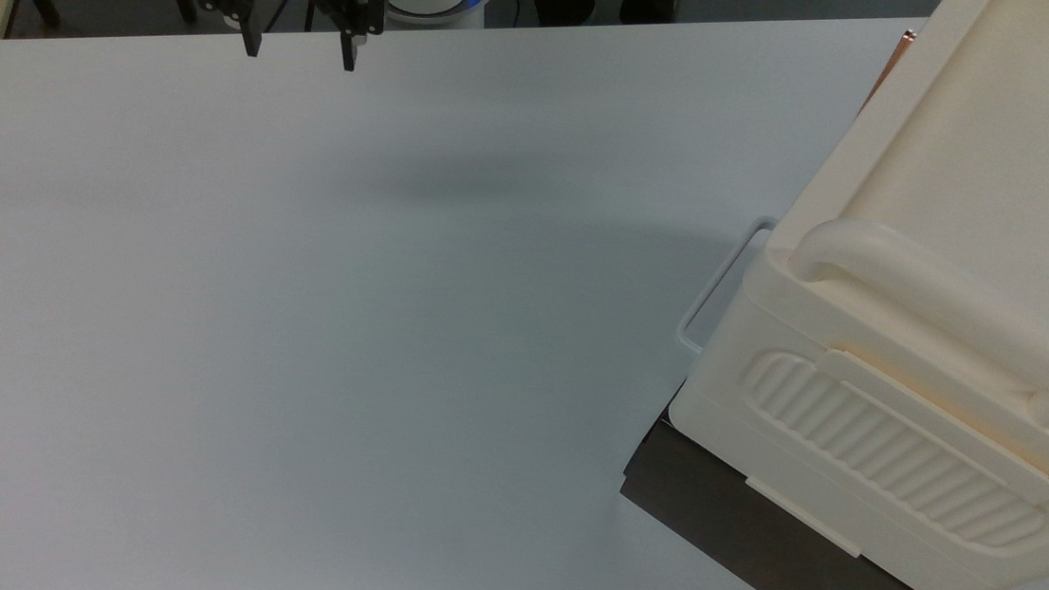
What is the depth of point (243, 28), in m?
0.64
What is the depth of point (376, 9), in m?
0.60
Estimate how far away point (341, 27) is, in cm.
62.3
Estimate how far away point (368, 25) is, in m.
0.62
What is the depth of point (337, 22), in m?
0.62
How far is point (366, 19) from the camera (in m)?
0.61
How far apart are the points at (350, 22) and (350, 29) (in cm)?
0.7
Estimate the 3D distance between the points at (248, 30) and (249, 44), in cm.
1.4
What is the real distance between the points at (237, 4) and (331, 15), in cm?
7.0
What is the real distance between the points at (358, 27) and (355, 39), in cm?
1.3
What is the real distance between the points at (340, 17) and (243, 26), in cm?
7.9
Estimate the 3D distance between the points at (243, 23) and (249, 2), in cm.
3.1
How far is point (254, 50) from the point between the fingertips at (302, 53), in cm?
3.6
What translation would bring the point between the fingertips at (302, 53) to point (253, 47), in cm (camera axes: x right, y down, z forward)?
-3.5, -0.1, -1.0
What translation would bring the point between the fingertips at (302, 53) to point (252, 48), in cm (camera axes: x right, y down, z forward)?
-3.5, 0.1, -1.3
